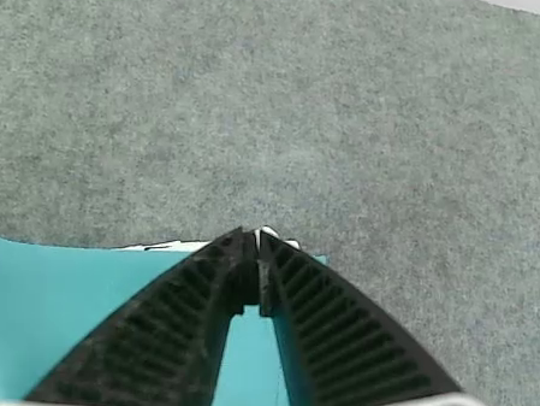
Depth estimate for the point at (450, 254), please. about 34.6 centimetres
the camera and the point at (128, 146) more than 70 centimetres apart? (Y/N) N
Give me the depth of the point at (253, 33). about 34.4 centimetres
